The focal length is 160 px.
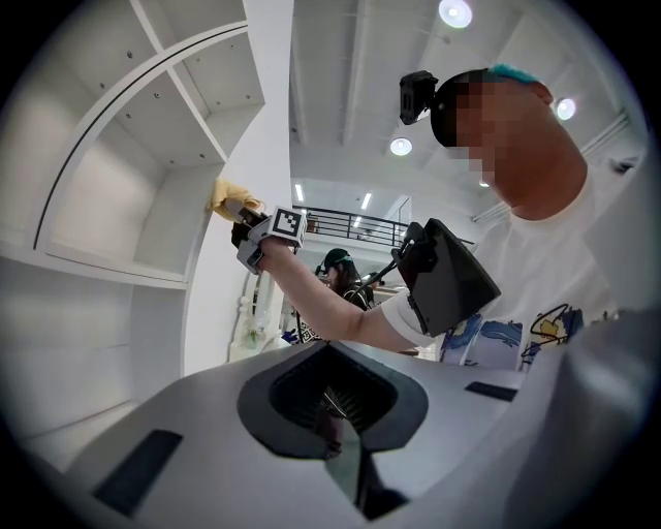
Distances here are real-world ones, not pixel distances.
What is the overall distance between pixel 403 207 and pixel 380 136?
2.532 metres

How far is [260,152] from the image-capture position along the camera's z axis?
84.9 cm

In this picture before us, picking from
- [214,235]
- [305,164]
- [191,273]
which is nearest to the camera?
[191,273]

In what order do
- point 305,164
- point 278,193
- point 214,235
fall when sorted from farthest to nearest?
point 305,164 > point 278,193 > point 214,235

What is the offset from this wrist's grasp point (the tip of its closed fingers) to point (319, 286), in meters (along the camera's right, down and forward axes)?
(-0.031, -0.003, 0.236)

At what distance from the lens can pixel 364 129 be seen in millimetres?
3330

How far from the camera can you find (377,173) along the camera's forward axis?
4.308m

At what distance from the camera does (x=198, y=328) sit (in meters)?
0.572

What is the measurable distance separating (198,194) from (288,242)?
25.7 centimetres

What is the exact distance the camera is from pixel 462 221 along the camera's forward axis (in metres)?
4.711

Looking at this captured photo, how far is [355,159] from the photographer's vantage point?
4.092m

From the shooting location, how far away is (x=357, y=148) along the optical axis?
3813 mm

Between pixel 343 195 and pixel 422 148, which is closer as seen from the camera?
pixel 422 148

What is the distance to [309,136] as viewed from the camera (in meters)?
3.651

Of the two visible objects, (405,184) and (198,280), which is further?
(405,184)

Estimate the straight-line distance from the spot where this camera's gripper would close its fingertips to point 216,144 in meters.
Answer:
0.452

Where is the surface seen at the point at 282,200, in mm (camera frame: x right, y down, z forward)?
(-482, -645, 1488)

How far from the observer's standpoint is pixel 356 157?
13.266 ft

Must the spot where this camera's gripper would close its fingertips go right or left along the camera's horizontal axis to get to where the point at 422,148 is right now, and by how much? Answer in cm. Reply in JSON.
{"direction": "right", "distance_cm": 260.5}

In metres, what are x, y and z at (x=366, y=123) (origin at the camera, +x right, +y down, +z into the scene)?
(0.938, -3.649, 3.172)

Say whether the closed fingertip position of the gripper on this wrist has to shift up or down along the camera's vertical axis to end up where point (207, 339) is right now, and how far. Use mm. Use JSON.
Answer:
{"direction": "down", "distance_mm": 332}

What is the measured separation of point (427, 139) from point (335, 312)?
5.186m

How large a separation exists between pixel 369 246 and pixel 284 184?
3.225m

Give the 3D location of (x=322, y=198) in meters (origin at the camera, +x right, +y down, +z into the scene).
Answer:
(-0.250, -2.304, 5.246)

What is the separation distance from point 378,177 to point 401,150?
110.3 cm

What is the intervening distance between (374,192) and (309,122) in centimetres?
292.9

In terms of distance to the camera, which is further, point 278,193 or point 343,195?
point 343,195
